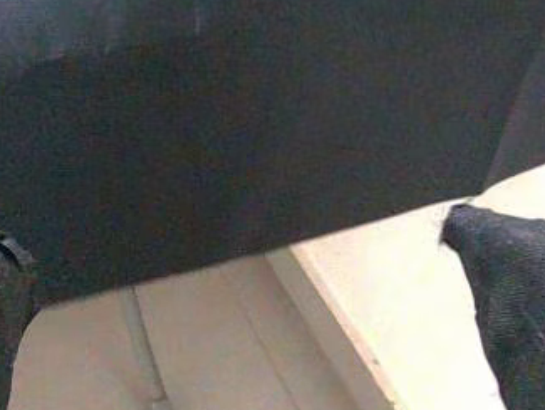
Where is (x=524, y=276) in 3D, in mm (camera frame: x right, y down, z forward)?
(31, 9, 90)

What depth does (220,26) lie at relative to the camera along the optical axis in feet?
0.671

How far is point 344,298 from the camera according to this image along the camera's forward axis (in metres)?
0.873

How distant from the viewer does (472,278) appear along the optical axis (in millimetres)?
103

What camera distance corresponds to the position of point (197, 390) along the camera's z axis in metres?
0.844

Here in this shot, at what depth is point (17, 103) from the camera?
0.185m

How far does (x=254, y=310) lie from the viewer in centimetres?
92.6

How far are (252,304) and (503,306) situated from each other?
2.774 ft

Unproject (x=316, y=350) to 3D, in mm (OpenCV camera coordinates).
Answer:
(56, 190, 916)

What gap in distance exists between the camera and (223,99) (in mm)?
222

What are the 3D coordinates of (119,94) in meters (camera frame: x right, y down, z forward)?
(-0.046, -0.033, 0.201)

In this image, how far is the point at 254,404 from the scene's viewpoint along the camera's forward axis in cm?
85.1

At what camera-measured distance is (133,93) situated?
0.665 feet
